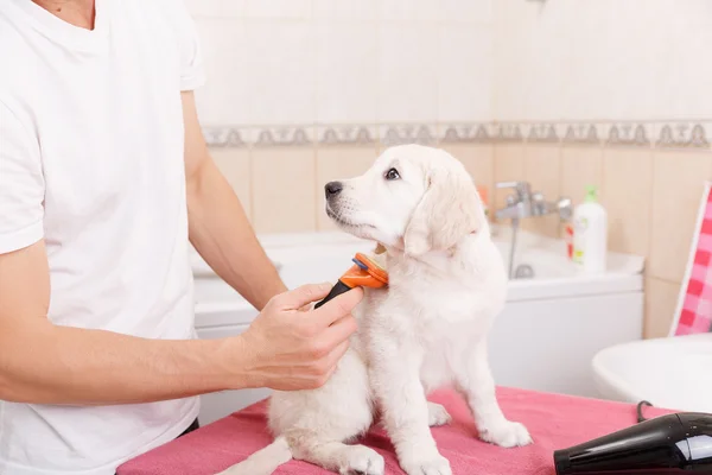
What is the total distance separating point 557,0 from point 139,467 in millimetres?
1999

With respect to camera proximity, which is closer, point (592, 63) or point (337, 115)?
point (592, 63)

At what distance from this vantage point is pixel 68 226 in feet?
3.30

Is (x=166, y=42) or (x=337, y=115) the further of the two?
(x=337, y=115)

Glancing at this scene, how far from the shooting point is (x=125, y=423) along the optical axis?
1097 mm

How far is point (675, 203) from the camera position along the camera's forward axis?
6.47 feet

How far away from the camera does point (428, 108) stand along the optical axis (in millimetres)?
2900

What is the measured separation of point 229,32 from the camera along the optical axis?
2.65 metres

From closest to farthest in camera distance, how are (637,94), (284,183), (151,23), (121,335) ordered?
1. (121,335)
2. (151,23)
3. (637,94)
4. (284,183)

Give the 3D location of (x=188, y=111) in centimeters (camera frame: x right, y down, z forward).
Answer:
(-28, -21, 129)

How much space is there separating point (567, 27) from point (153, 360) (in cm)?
190

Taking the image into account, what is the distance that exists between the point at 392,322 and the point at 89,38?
0.55m

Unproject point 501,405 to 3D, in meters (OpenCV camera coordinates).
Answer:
(0.23, 0.26, 1.21)

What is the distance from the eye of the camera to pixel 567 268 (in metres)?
2.32

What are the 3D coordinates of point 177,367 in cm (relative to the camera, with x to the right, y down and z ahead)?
(-22, 16, 94)

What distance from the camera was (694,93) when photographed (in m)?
1.88

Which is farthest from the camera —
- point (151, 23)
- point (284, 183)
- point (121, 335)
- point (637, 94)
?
point (284, 183)

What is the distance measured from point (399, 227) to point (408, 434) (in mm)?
285

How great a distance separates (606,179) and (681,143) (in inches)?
13.5

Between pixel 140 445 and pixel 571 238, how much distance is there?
1573mm

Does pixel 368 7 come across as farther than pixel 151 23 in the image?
Yes

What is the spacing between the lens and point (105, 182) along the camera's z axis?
40.3 inches

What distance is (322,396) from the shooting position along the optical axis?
41.9 inches
